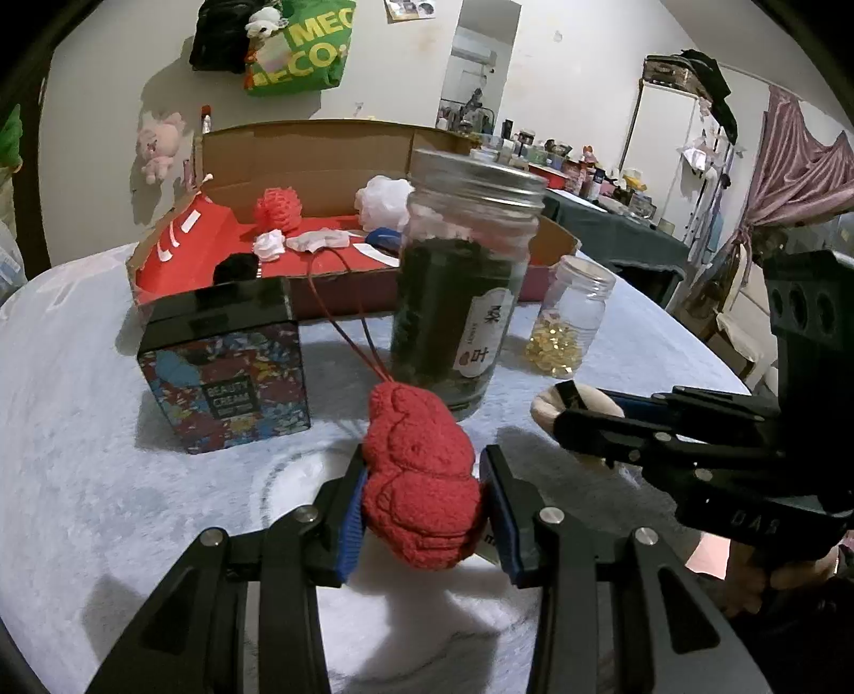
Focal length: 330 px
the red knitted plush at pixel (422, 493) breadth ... 32 mm
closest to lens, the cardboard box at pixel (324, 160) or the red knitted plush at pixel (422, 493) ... the red knitted plush
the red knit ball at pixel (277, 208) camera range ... 288 mm
